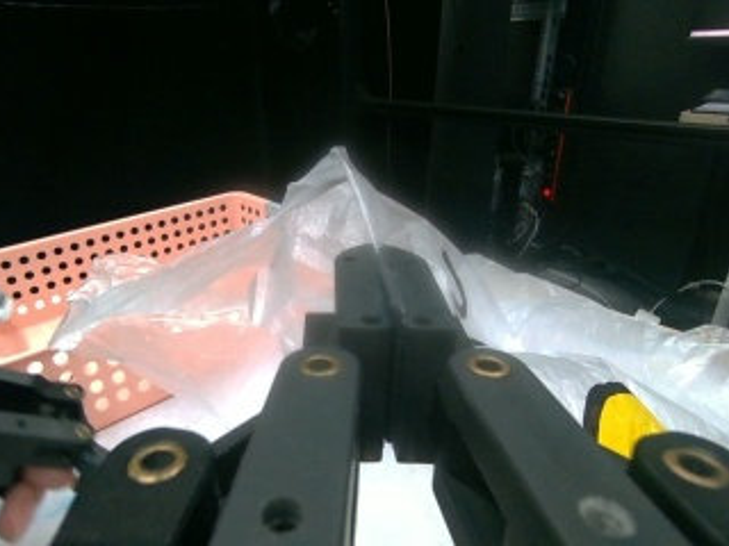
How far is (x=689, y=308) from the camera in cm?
162.6

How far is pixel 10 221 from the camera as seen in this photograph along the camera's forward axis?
0.992 metres

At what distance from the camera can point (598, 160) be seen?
1849 mm

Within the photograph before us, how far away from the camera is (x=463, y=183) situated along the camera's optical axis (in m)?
1.637

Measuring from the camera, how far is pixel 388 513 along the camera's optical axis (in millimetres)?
270

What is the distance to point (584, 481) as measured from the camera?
0.181 feet

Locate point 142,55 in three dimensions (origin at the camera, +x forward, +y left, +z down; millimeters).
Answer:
(1111, 514, -504)

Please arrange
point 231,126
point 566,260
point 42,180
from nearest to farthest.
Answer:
point 42,180 → point 231,126 → point 566,260

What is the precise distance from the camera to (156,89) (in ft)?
3.816

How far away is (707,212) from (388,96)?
102.3 cm

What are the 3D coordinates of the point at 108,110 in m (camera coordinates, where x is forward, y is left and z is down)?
(1.084, 0.581, -0.369)

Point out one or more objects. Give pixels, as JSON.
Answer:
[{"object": "yellow-and-black packet", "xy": [620, 417]}, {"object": "bag", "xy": [345, 194]}, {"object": "pink perforated basket", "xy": [83, 258]}]

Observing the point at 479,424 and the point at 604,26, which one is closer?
the point at 479,424

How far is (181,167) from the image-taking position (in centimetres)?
128.3

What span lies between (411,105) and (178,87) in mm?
595

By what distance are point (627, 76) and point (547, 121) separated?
0.984m

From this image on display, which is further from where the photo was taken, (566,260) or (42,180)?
(566,260)

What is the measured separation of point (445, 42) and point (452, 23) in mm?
51
